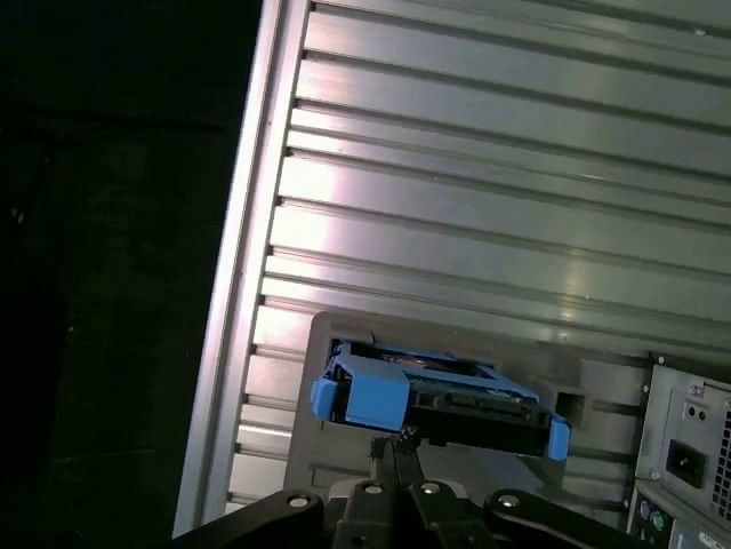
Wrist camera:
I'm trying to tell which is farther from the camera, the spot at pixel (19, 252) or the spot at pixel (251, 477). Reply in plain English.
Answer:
It's the spot at pixel (19, 252).
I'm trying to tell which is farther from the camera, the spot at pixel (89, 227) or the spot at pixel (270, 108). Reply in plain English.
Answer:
It's the spot at pixel (89, 227).
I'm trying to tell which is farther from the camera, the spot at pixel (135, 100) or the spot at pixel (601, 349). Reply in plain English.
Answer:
It's the spot at pixel (135, 100).
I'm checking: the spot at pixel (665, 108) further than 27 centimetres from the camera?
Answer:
Yep.
